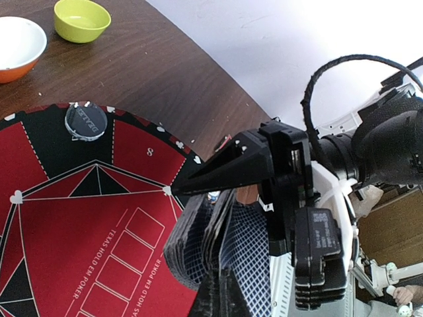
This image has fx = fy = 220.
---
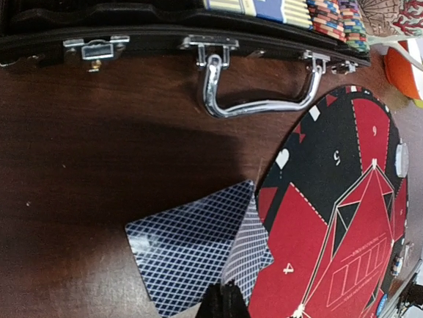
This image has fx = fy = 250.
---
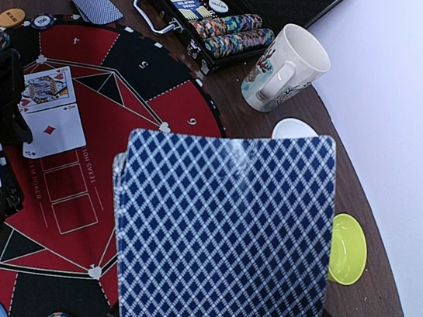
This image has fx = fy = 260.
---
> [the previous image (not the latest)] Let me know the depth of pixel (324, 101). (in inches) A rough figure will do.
Approximately 8 inches.
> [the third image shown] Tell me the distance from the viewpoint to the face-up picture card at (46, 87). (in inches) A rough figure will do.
Estimated at 11 inches.
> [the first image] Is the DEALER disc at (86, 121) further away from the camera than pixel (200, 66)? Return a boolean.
false
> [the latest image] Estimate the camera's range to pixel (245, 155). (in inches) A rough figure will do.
It's 3 inches away.
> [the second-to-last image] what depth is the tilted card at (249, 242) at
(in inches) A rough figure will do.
The tilted card at (249, 242) sits about 5 inches away.
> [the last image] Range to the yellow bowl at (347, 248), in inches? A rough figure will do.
It's 15 inches away.
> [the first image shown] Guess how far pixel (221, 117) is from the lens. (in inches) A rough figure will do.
Roughly 20 inches from the viewpoint.
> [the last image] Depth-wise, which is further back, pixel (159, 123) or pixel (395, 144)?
Looks like pixel (395, 144).
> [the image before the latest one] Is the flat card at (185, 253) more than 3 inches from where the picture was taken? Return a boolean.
true
